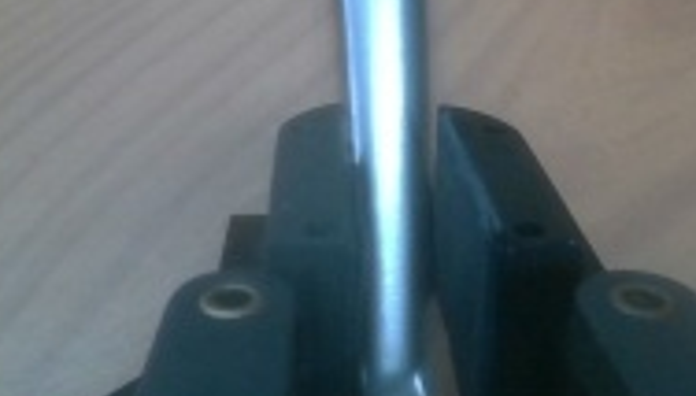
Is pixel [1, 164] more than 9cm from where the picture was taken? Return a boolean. True
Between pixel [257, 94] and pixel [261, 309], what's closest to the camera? pixel [261, 309]
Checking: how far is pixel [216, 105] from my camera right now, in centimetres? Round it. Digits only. 12
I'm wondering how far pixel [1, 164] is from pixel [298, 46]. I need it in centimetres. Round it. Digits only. 5
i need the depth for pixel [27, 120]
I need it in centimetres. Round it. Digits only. 12
